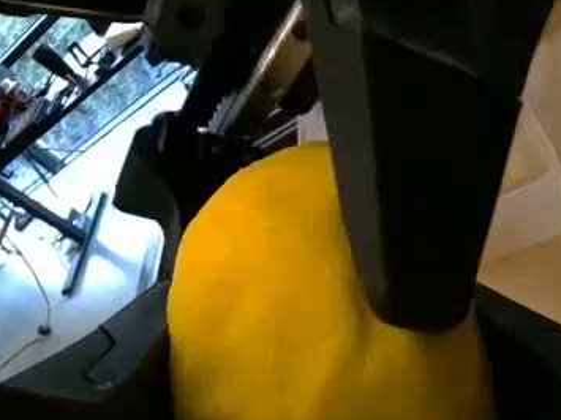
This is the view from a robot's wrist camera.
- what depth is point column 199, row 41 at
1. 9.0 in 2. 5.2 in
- 2
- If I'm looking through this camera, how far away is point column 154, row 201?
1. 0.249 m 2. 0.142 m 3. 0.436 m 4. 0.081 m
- 2
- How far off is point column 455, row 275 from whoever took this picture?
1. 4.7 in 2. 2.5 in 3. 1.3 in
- 2
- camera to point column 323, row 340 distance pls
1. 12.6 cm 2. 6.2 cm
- 2
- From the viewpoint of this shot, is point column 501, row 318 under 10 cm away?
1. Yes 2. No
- 1
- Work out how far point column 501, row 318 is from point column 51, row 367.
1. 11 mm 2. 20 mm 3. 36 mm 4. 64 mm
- 4
